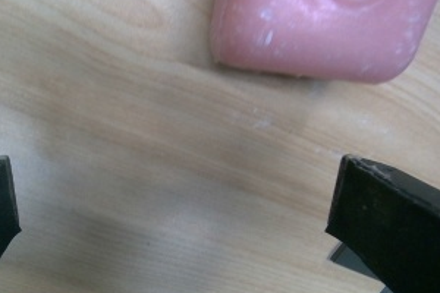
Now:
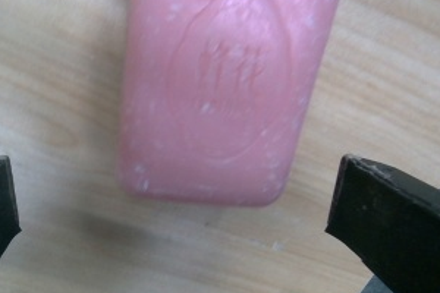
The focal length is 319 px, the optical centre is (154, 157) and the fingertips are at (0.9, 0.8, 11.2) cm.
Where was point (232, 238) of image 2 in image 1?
[315, 148]
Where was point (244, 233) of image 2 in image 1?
[328, 144]
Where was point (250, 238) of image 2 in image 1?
[333, 149]
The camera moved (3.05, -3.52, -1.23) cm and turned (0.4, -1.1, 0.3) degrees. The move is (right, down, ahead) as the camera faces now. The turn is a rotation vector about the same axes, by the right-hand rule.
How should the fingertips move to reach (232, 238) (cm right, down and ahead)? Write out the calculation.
In image 1: (315, 148)
Lens distortion: small
Corrected for the turn = (315, 148) rotated by (-0.4, 1.1, -0.3) degrees = (323, 149)
Parallax in x = 323 - 232 = 91 px
Pixels from centre = 323 - 154 = 169 px
Depth = (focal length · move right - pixels from centre · move ahead) / parallax = (319 · 3.05 - 169 · (-1.23)) / 91 = (972.95 - (-207.87)) / 91 = 1180.82 / 91 = 13.0 cm
Right of the camera = (x - centre x) · depth / focal length = (232 - 154) · 13.0 / 319 = 3.2 cm
Down from the camera = (y - centre y) · depth / focal length = (238 - 157) · 13.0 / 319 = 3.3 cm
Offset = (right, down, depth) - fingertips = (3.2, 3.3, 13.0) - (0.9, 0.8, 11.2) = (2.3, 2.5, 1.8) cm
Between the fingers? no
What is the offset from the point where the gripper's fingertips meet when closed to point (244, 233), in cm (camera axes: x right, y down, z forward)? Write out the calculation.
In image 1: (328, 144)
Lens distortion: small
Corrected for the turn = (328, 144) rotated by (-0.4, 1.1, -0.3) degrees = (336, 145)
Parallax in x = 336 - 244 = 92 px
Pixels from centre = 336 - 154 = 182 px
Depth = (focal length · move right - pixels from centre · move ahead) / parallax = (319 · 3.05 - 182 · (-1.23)) / 92 = (972.95 - (-223.86)) / 92 = 1196.81 / 92 = 13.0 cm
Right of the camera = (x - centre x) · depth / focal length = (244 - 154) · 13.0 / 319 = 3.7 cm
Down from the camera = (y - centre y) · depth / focal length = (233 - 157) · 13.0 / 319 = 3.1 cm
Offset = (right, down, depth) - fingertips = (3.7, 3.1, 13.0) - (0.9, 0.8, 11.2) = (2.8, 2.3, 1.8) cm
Between the fingers? no
